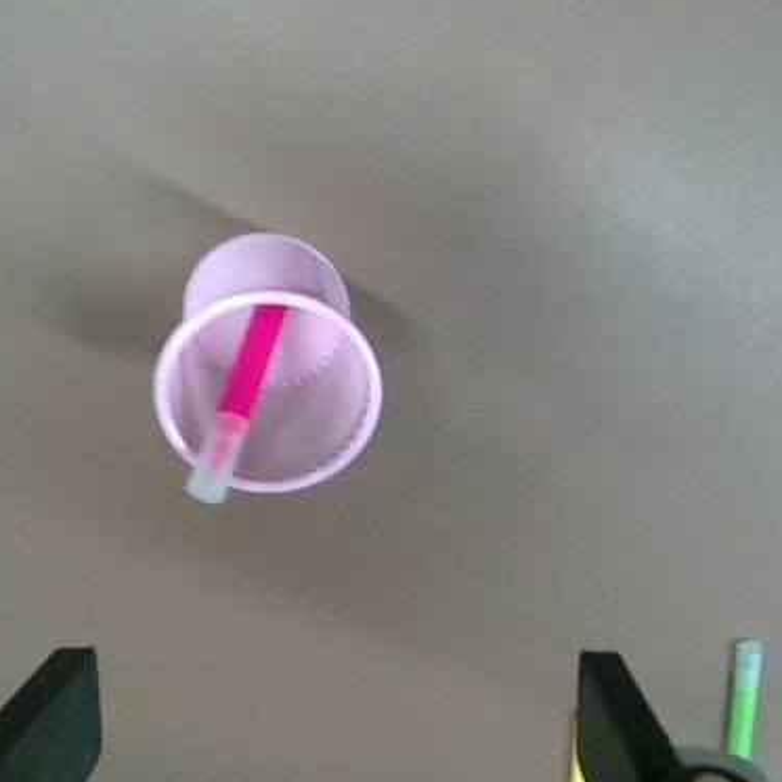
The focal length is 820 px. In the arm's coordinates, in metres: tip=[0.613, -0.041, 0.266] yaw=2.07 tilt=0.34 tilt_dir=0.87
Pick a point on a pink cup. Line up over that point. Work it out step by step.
Pink cup: at (315, 418)
Where the gripper would land: (299, 313)
Gap right in the image ~ 0.003 m
Gap up in the image ~ -0.038 m
Image right, in the arm's axes = (cos(yaw), sin(yaw)) = (cos(2.07), sin(2.07)) = (-0.479, 0.878)
Image up, in the arm's axes = (-sin(yaw), cos(yaw)) = (-0.878, -0.479)
Move = gap right * image right + gap up * image up = 0.003 * (-0.479, 0.878) + (-0.038) * (-0.878, -0.479) = (0.032, 0.021) m
New position = tip + move = (0.613, -0.041) + (0.032, 0.021) = (0.645, -0.020) m
Distance to move = sqrt(0.032**2 + 0.021**2) = 0.038 m
Lined up before the move (within 0.02 m)? 0.038 >= 0.02, so no
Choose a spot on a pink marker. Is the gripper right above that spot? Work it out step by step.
Pink marker: at (208, 481)
Where the gripper would land: (299, 313)
Gap right in the image ~ -0.043 m
Gap up in the image ~ -0.038 m
Image right, in the arm's axes = (cos(yaw), sin(yaw)) = (cos(2.07), sin(2.07)) = (-0.479, 0.878)
Image up, in the arm's axes = (-sin(yaw), cos(yaw)) = (-0.878, -0.479)
Move = gap right * image right + gap up * image up = -0.043 * (-0.479, 0.878) + (-0.038) * (-0.878, -0.479) = (0.054, -0.020) m
New position = tip + move = (0.613, -0.041) + (0.054, -0.020) = (0.667, -0.061) m
Distance to move = sqrt(0.054**2 + (-0.020)**2) = 0.058 m
Lined up (within 0.02 m)? 0.058 >= 0.02, so no
